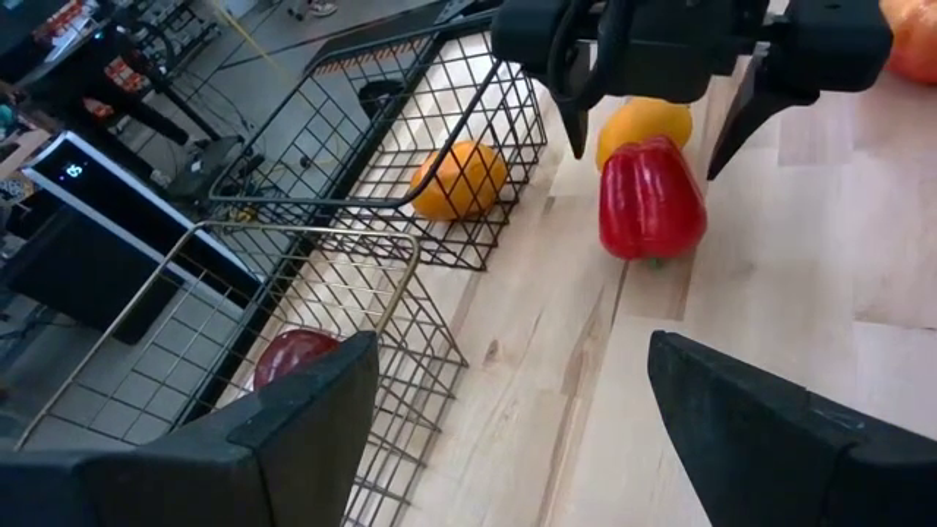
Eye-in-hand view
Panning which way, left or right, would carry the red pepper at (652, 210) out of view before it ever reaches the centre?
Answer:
Left
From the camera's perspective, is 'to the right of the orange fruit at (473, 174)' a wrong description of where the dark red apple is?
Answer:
Yes
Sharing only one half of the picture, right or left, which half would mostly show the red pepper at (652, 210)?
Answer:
Right
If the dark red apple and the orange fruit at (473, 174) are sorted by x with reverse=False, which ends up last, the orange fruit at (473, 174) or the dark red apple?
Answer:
The orange fruit
